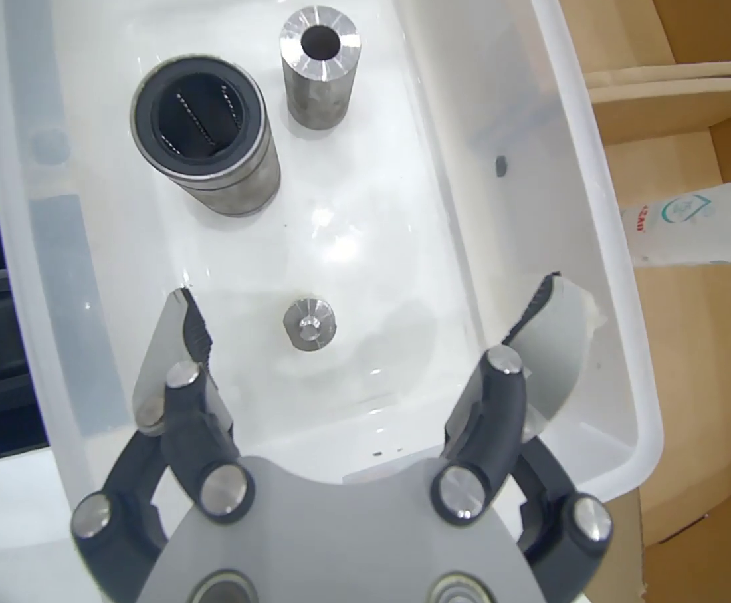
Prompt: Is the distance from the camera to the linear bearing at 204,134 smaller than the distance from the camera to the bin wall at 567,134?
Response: no

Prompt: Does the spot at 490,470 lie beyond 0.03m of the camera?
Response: yes

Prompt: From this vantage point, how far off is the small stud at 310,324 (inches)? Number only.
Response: 5.7

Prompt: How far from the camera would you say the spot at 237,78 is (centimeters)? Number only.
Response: 11.1

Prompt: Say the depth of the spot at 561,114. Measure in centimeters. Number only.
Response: 10.7

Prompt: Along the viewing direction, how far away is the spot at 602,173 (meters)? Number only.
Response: 0.107

